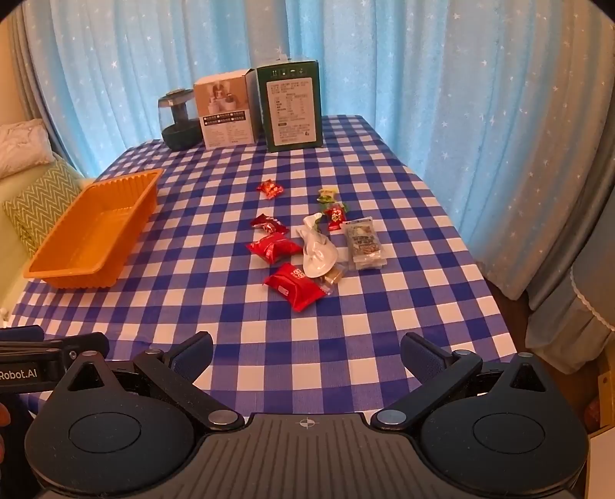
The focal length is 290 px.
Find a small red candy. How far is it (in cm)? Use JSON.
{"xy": [270, 224], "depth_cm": 41.2}
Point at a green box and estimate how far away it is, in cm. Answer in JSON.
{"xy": [289, 85], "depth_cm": 51.0}
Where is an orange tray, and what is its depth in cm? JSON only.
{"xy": [86, 250], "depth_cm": 43.3}
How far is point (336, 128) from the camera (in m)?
0.710
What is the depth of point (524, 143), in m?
0.747
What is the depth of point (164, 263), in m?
0.395
